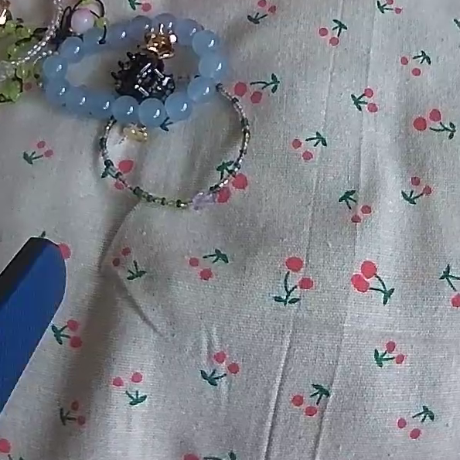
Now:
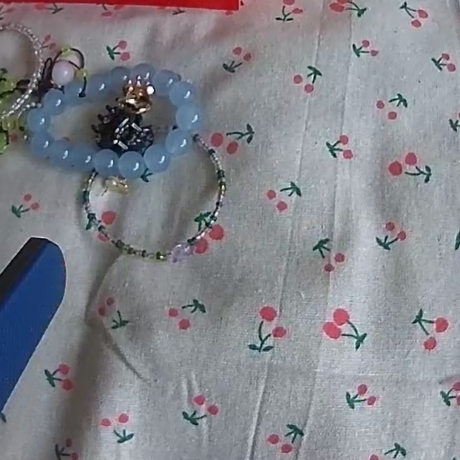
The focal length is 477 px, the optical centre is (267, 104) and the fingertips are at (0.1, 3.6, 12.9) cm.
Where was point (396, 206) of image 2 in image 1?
[421, 161]
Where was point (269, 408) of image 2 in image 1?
[294, 365]
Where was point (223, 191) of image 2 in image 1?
[247, 139]
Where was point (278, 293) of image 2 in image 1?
[304, 243]
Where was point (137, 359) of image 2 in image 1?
[153, 311]
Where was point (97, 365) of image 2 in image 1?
[109, 319]
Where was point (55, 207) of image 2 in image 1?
[70, 154]
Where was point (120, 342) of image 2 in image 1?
[135, 293]
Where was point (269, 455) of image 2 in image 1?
[292, 418]
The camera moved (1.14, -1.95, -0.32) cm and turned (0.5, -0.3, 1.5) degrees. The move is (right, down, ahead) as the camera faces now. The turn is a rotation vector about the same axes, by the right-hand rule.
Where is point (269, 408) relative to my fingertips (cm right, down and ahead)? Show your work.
Match in image 1: (294, 365)
Lens distortion: too large to triangulate
Depth by eye ≈ 14.7 cm
Right of the camera ≈ 0.1 cm
Down from the camera ≈ 11.0 cm
Offset = (right, down, depth) − fingertips = (0.1, 11.0, 14.7) − (0.1, 3.6, 12.9) = (0.0, 7.4, 1.8) cm
If I closed now, would that point be between the fingertips? no
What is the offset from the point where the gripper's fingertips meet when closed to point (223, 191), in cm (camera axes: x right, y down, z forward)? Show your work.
Match in image 1: (247, 139)
Lens distortion: small
With the camera's turn undone = (247, 139) rotated by (-0.5, 0.3, -1.5) degrees = (250, 144)
Parallax in y = 144 − 191 = -47 px
Pixels from centre = 144 − 104 = 40 px
Depth = (focal length × move down − pixels from centre × move ahead) / parallax = (477 × (-1.95) − 40 × (-0.32)) / (-47) = (-930.15 − (-12.8)) / (-47) = -917.35 / (-47) = 19.5 cm
Right of the camera = (x − centre x) × depth / focal length = (223 − 267) × 19.5 / 477 = -1.8 cm
Down from the camera = (y − centre y) × depth / focal length = (191 − 104) × 19.5 / 477 = 3.6 cm
Offset = (right, down, depth) − fingertips = (-1.8, 3.6, 19.5) − (0.1, 3.6, 12.9) = (-1.9, 0.0, 6.6) cm
If I closed now, would that point be between the fingertips? no
